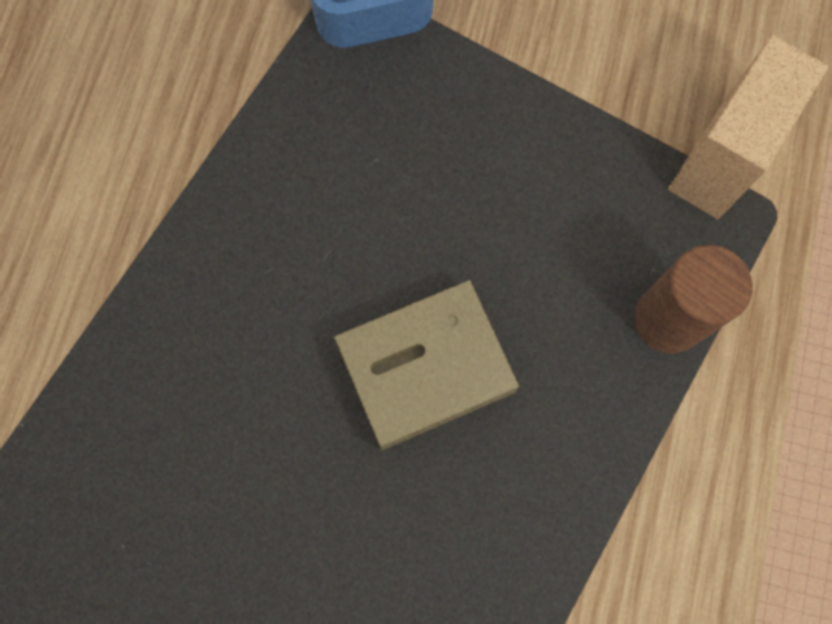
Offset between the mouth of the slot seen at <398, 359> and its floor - 0.6 in
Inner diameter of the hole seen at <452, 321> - 0.3 in
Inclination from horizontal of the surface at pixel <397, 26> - 90°
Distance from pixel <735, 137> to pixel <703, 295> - 3.9 in
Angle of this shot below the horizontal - 76°
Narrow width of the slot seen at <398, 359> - 0.3 in
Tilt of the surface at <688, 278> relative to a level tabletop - 0°
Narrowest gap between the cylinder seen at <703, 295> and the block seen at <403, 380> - 3.5 in
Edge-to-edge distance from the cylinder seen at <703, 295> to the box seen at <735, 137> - 2.2 in
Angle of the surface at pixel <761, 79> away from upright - 90°
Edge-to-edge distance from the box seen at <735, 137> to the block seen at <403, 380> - 6.0 in
